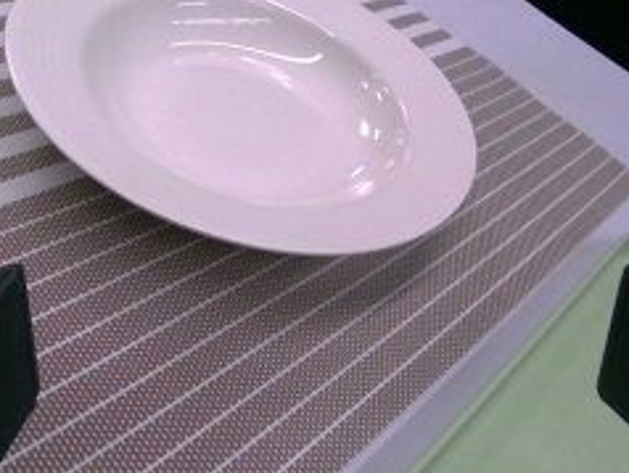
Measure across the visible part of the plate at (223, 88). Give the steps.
Actual span ≈ 20.4 cm
Opposite edges: (9, 14), (469, 186)
Apparent span = √((469 − 9)² + (186 − 14)²) = 491 px
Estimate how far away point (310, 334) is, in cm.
22.1
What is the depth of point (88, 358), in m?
0.190
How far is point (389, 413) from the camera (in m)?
0.210
